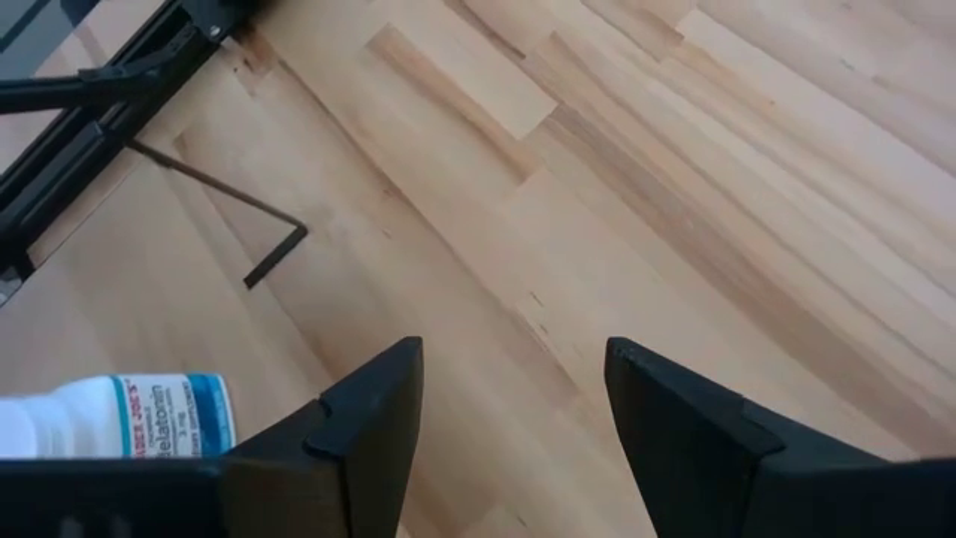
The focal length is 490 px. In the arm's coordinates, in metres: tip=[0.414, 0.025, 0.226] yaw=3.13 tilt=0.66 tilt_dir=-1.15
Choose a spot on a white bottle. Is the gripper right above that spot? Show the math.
White bottle: at (147, 416)
Going straight down, the gripper lands at: (599, 373)
Gap right in the picture ≈ -0.156 m
Gap up in the picture ≈ -0.019 m
Picture right, in the arm's axes = (cos(yaw), sin(yaw)) = (cos(3.13), sin(3.13)) = (-1.000, 0.012)
Picture up, in the arm's axes = (-sin(yaw), cos(yaw)) = (-0.012, -1.000)
Move = gap right * picture right + gap up * picture up = -0.156 * (-1.000, 0.012) + (-0.019) * (-0.012, -1.000) = (0.156, 0.017) m
New position = tip + move = (0.414, 0.025) + (0.156, 0.017) = (0.570, 0.042) m
Length of the move = sqrt(0.156^2 + 0.017^2) = 0.157 m
Lined up (within 0.02 m)? 0.157 >= 0.02, so no
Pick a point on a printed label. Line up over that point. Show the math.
Printed label: at (174, 405)
Going straight down, the gripper lands at: (599, 373)
Gap right in the picture ≈ -0.157 m
Gap up in the picture ≈ -0.016 m
Picture right, in the arm's axes = (cos(yaw), sin(yaw)) = (cos(3.13), sin(3.13)) = (-1.000, 0.012)
Picture up, in the arm's axes = (-sin(yaw), cos(yaw)) = (-0.012, -1.000)
Move = gap right * picture right + gap up * picture up = -0.157 * (-1.000, 0.012) + (-0.016) * (-0.012, -1.000) = (0.157, 0.014) m
New position = tip + move = (0.414, 0.025) + (0.157, 0.014) = (0.571, 0.039) m
Length of the move = sqrt(0.157^2 + 0.014^2) = 0.158 m
Already lined up (within 0.02 m)? 0.158 >= 0.02, so no
